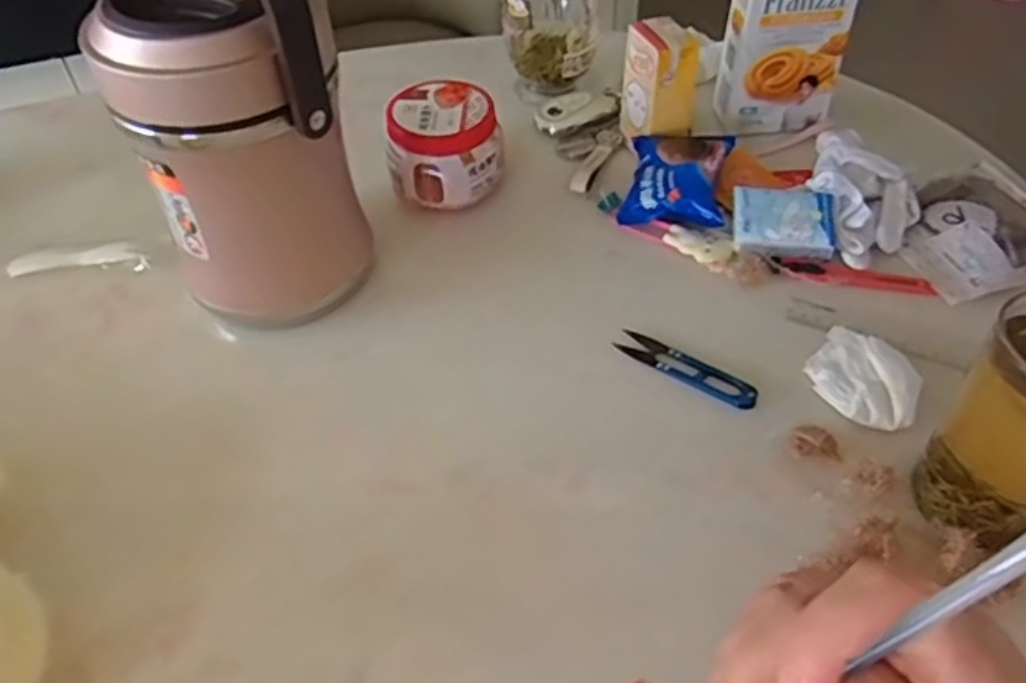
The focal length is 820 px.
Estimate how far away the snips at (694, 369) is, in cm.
54.6
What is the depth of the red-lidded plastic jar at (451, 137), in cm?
66.9
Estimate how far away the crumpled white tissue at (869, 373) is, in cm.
53.2
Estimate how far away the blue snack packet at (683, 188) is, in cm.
66.0
